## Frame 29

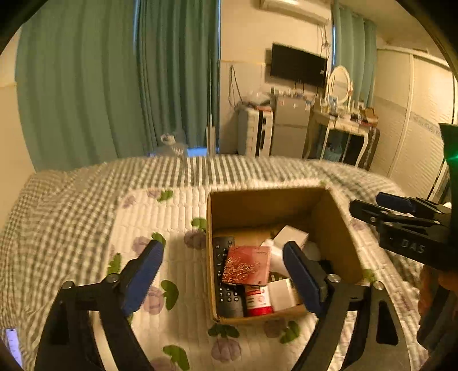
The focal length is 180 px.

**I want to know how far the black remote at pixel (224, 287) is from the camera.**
25.0cm

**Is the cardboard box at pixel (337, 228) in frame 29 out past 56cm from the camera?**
nope

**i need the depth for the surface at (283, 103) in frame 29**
148.6cm

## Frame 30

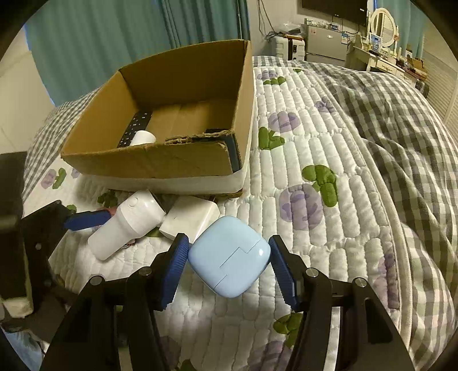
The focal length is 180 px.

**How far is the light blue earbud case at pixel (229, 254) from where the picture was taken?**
9.9cm

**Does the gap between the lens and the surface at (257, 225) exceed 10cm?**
yep

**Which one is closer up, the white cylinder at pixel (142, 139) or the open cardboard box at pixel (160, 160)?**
the open cardboard box

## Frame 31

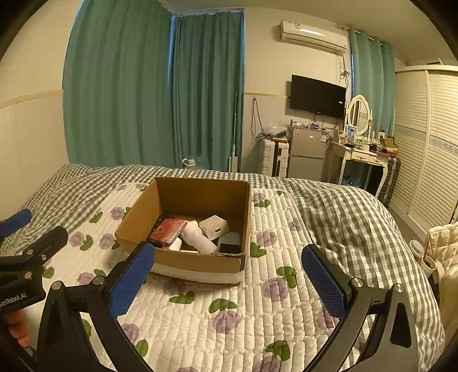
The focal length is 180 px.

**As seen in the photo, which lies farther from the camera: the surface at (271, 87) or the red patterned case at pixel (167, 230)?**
the surface at (271, 87)

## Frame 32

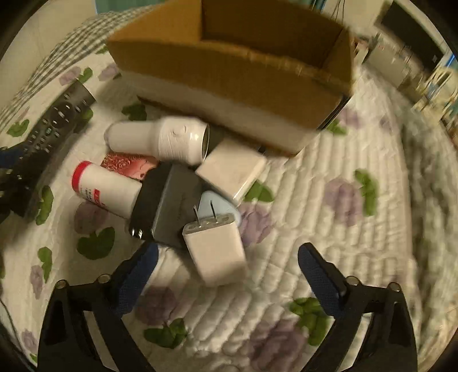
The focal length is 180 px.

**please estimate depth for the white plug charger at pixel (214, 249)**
11.7cm

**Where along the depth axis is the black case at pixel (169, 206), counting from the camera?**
12.2cm

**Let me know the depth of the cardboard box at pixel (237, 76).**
9.5cm

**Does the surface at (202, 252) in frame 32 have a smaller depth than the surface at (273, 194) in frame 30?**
yep

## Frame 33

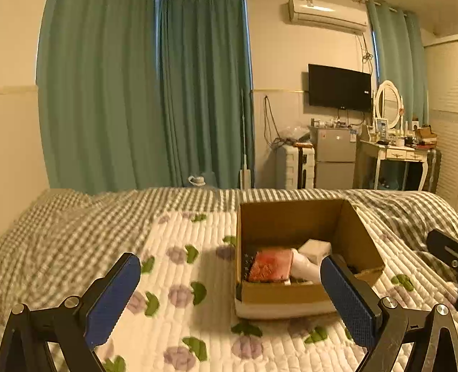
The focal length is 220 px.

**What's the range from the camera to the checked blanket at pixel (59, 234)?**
35.4cm

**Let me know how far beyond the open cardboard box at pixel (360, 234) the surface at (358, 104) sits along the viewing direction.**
158.0cm

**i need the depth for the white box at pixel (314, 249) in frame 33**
37.8cm

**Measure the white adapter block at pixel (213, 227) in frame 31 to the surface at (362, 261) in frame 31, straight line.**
29.4cm

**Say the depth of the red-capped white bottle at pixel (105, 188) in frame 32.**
12.6cm

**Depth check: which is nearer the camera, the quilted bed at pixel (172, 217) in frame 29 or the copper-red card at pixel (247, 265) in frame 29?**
the copper-red card

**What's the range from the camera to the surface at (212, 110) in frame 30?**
26.2cm

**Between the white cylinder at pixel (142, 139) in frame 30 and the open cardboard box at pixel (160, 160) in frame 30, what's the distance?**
12.4cm

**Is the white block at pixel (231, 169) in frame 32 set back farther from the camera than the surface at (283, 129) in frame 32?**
yep

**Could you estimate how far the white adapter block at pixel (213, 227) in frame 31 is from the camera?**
35.5cm

